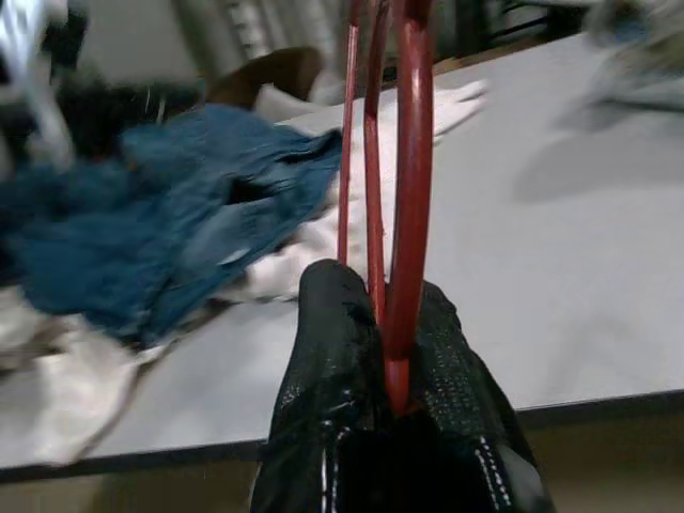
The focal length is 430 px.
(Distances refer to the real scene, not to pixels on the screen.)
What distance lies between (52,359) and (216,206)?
15.5cm

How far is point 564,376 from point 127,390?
25.5 cm

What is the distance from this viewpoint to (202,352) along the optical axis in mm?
288

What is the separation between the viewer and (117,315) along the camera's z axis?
288 millimetres

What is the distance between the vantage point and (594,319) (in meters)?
0.225

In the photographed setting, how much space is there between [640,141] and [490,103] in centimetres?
22.9

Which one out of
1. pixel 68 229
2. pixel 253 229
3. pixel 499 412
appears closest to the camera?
pixel 499 412

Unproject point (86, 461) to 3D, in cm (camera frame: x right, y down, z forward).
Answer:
(-14.1, 11.7, 24.0)

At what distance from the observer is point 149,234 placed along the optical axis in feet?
1.030

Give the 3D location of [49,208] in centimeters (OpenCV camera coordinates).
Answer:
(-20.9, -3.0, 31.2)

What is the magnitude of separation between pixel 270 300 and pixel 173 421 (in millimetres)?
101

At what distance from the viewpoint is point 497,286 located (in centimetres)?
26.6

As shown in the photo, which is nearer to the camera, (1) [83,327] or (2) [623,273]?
(2) [623,273]

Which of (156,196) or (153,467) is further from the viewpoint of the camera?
(156,196)

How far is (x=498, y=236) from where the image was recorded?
310mm

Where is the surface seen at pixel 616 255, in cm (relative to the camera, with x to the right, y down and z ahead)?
(16.8, 0.3, 25.9)

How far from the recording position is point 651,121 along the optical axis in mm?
391

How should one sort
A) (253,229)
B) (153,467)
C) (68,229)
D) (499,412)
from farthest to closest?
(253,229), (68,229), (153,467), (499,412)

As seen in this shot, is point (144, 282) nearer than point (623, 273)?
No

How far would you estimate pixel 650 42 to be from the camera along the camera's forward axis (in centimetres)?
33.7

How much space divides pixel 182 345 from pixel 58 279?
9.1 centimetres

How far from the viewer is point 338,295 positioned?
72mm

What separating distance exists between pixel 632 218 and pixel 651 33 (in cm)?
15.4
